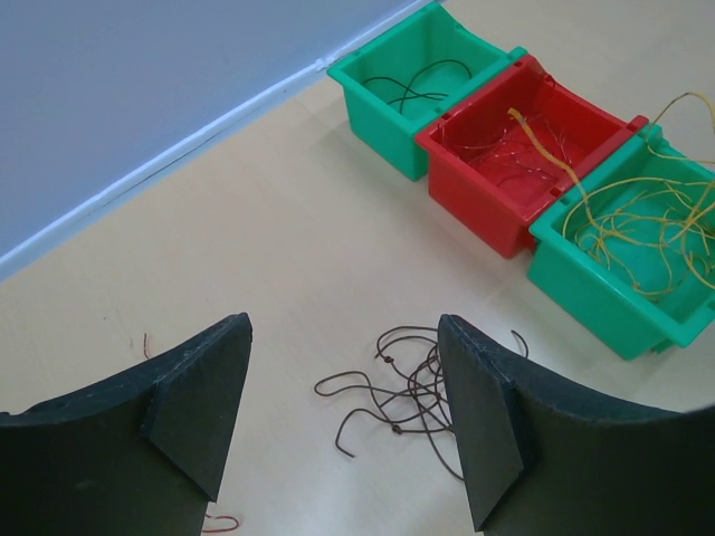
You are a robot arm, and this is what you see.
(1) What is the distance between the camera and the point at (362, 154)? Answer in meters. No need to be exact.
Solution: The depth is 0.46 m.
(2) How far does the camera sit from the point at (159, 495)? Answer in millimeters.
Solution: The point at (159, 495) sits about 82 mm away.
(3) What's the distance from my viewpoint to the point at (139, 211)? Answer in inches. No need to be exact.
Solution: Approximately 18 in.
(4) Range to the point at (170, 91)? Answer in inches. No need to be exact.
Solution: 18 in from the camera.
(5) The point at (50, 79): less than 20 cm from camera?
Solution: No
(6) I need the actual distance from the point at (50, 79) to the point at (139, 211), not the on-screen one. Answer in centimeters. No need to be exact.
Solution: That's roughly 14 cm.
